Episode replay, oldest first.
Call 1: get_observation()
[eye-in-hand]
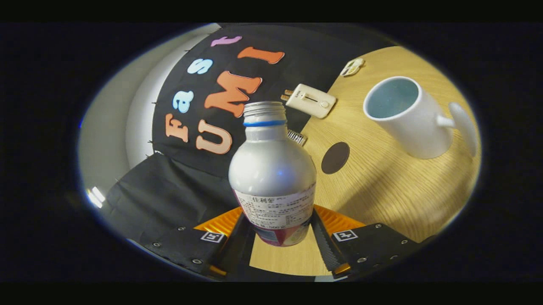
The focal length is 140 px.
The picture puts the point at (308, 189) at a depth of 9.3 centimetres.
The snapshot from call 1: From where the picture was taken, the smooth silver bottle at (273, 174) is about 8.3 centimetres away.
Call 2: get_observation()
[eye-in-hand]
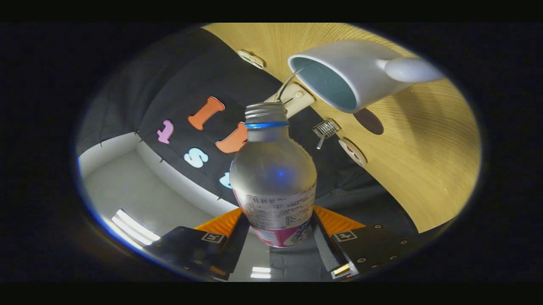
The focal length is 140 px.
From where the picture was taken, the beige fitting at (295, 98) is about 41.5 centimetres away.
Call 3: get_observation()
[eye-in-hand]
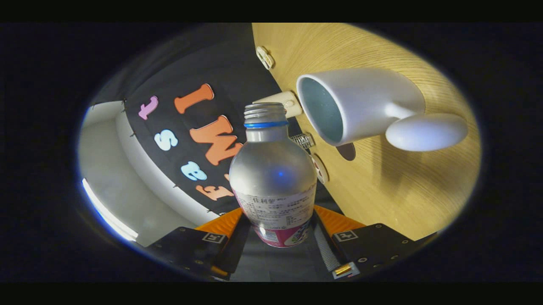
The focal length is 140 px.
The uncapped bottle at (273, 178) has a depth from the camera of 8.2 centimetres.
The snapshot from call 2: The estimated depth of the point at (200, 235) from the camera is 7.1 centimetres.
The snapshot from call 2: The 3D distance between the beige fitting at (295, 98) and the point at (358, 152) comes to 37.8 centimetres.
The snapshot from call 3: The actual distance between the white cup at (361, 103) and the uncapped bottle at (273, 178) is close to 7.6 centimetres.
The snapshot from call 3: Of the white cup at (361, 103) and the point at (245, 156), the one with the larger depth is the point at (245, 156).
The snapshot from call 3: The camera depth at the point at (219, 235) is 7.6 centimetres.
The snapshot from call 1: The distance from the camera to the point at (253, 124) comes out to 8.7 centimetres.
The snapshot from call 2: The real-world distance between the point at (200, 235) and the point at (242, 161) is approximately 6.9 centimetres.
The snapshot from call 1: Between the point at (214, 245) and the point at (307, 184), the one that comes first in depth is the point at (214, 245).
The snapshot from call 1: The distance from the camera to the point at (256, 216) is 9.8 centimetres.
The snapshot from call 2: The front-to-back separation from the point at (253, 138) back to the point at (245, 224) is 2.8 centimetres.
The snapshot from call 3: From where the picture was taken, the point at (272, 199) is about 8.4 centimetres away.
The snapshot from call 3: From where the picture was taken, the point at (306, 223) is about 11.3 centimetres away.
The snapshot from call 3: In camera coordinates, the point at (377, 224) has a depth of 7.0 centimetres.
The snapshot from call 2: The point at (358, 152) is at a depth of 53.3 centimetres.
